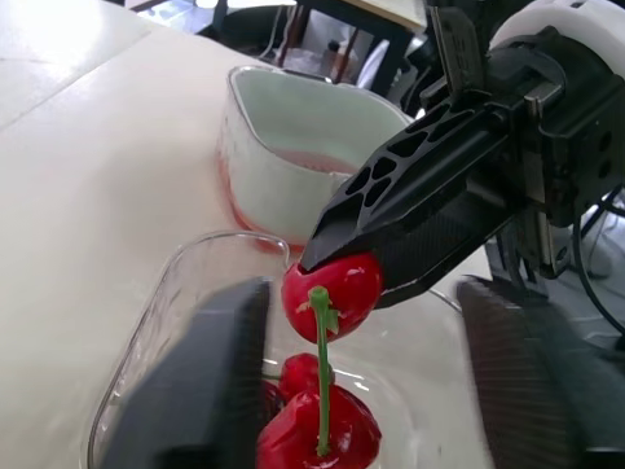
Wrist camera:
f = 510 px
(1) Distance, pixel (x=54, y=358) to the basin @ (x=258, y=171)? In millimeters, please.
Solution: 157
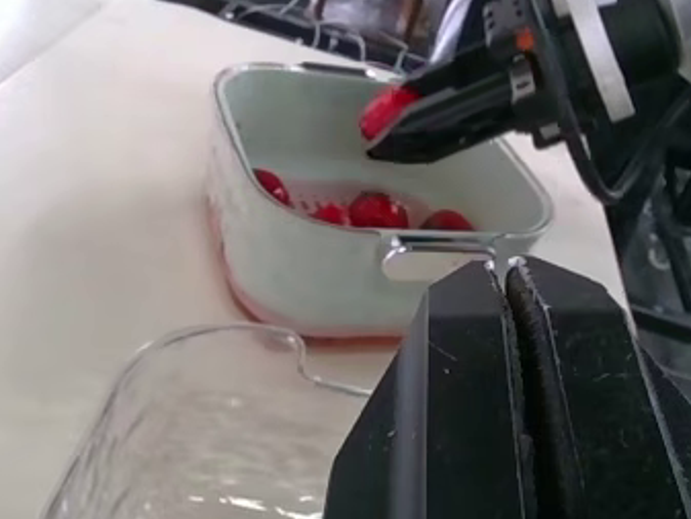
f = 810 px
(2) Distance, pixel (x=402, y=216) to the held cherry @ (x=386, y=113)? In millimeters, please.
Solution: 63
